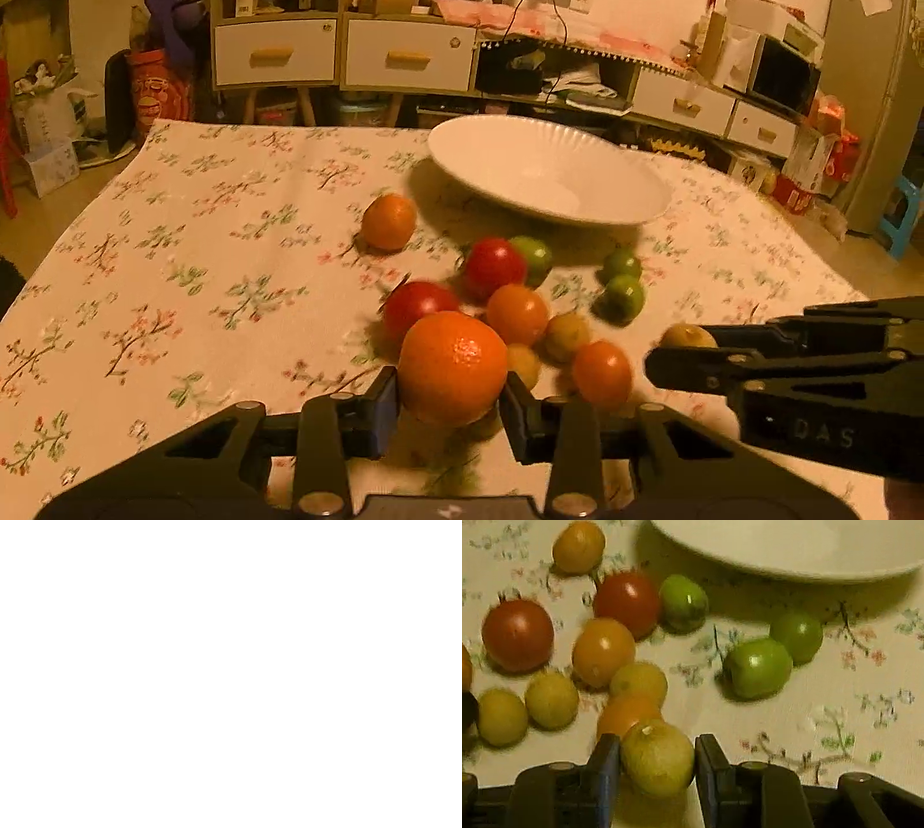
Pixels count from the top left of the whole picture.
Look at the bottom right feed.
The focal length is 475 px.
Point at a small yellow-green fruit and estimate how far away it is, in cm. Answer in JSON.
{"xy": [658, 757], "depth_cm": 13.1}
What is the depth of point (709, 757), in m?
0.119
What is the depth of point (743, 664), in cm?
21.2
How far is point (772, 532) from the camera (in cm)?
33.5
